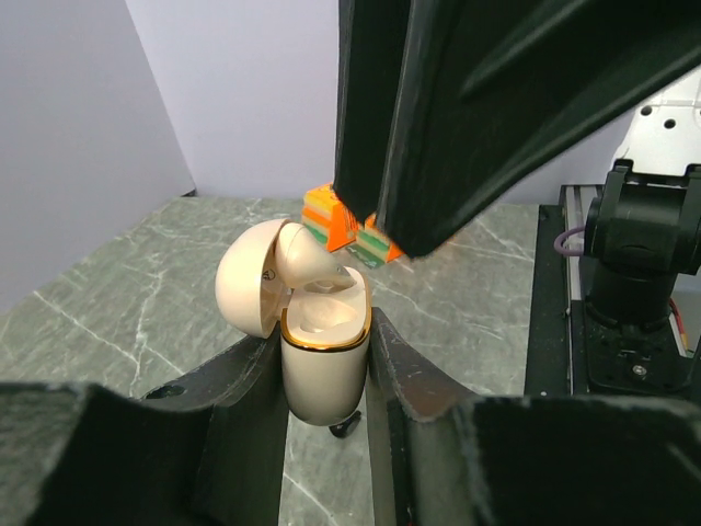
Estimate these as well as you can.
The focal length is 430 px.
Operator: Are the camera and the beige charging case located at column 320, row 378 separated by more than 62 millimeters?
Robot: Yep
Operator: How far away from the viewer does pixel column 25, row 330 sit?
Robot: 569 millimeters
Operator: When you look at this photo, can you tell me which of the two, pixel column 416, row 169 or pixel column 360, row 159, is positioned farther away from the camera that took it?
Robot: Pixel column 360, row 159
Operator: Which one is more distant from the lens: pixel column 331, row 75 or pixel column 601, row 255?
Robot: Pixel column 331, row 75
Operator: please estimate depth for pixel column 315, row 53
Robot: 663 millimeters
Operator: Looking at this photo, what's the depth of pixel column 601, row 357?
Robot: 370 millimeters
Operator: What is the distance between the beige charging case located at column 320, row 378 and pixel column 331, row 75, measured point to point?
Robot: 661 millimeters
